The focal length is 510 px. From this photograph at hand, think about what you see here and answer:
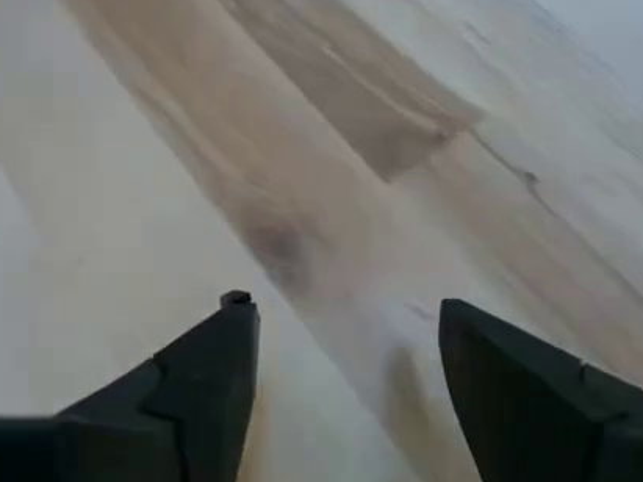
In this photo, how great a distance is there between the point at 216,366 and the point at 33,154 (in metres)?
0.12

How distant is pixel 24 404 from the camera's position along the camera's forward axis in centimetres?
12.7

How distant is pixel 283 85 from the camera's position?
16.3 cm

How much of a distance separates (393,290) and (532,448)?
2.73 inches

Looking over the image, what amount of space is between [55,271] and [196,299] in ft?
0.13

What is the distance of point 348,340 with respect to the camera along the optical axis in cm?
13.5

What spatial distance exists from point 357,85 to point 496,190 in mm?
54

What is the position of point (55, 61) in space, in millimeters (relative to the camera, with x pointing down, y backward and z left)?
(-60, -165, 89)

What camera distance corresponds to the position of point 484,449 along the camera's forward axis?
0.09 m

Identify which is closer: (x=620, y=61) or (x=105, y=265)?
(x=105, y=265)

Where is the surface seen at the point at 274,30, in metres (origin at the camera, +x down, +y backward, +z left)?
(-0.071, -0.171, 0.016)

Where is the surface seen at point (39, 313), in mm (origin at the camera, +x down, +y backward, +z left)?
(20, -135, 76)

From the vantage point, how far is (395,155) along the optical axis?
0.506 feet

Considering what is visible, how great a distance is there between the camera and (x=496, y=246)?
0.14 m

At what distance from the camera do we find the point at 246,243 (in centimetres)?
14.4

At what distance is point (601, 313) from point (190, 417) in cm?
11.9

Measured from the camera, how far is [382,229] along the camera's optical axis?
146 mm

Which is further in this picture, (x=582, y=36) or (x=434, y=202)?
(x=582, y=36)

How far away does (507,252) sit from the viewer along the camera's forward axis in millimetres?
144

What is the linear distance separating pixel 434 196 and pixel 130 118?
3.80 inches

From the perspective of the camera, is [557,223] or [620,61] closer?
[557,223]
